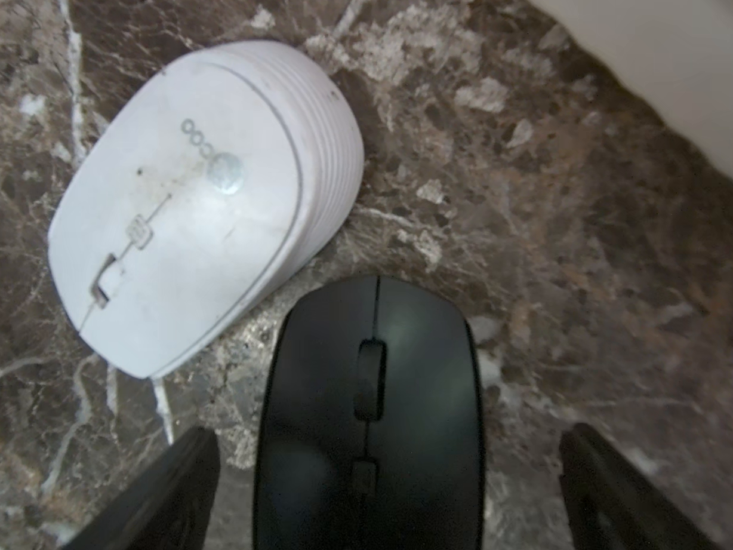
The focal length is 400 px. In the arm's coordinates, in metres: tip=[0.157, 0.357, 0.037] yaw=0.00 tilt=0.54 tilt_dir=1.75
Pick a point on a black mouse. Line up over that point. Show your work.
Black mouse: pixel (369, 457)
Where the gripper would land: (384, 450)
Gap right in the image ≈ -0.003 m
Gap up in the image ≈ -0.001 m
Image right, in the arm's axes = (cos(yaw), sin(yaw)) = (cos(0.00), sin(0.00)) = (1.000, 0.000)
Image up, in the arm's axes = (-sin(yaw), cos(yaw)) = (0.000, 1.000)
Move = gap right × image right + gap up × image up = -0.003 × (1.000, 0.000) + (-0.001) × (0.000, 1.000) = (-0.003, -0.001) m
Goal = tip + move = (0.157, 0.357) + (-0.003, -0.001) = (0.154, 0.356) m
Length of the move = √((-0.003)² + (-0.001)²) = 0.003 m
Lined up already (within 0.02 m)? 0.003 < 0.02, so yes
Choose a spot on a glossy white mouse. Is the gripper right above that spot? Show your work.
Glossy white mouse: pixel (213, 189)
Where the gripper would land: (384, 450)
Gap right in the image ≈ -0.041 m
Gap up in the image ≈ 0.058 m
Image right, in the arm's axes = (cos(yaw), sin(yaw)) = (cos(0.00), sin(0.00)) = (1.000, 0.000)
Image up, in the arm's axes = (-sin(yaw), cos(yaw)) = (0.000, 1.000)
Move = gap right × image right + gap up × image up = -0.041 × (1.000, 0.000) + 0.058 × (0.000, 1.000) = (-0.041, 0.058) m
Goal = tip + move = (0.157, 0.357) + (-0.041, 0.058) = (0.116, 0.415) m
Length of the move = √((-0.041)² + 0.058²) = 0.071 m
Lined up (within 0.02 m)? 0.071 ≥ 0.02, so no
